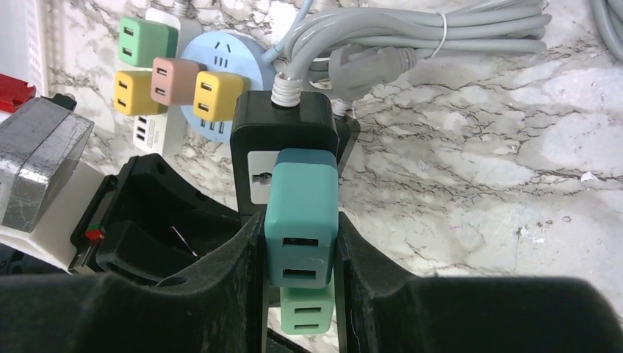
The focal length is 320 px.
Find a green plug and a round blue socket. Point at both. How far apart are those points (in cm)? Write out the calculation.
Green plug: at (148, 38), depth ~ 29.2 cm
Round blue socket: at (228, 51), depth ~ 30.3 cm
Gap across the image ~ 7.2 cm
Depth gap = 30.3 - 29.2 = 1.1 cm
Total distance = sqrt(gap across the image**2 + depth gap**2) = sqrt(7.2**2 + 1.1**2) = 7.3 cm
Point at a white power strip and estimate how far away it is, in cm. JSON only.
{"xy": [159, 130], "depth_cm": 36.2}
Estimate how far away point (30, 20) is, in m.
0.425
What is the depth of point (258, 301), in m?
0.095
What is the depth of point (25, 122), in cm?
12.3
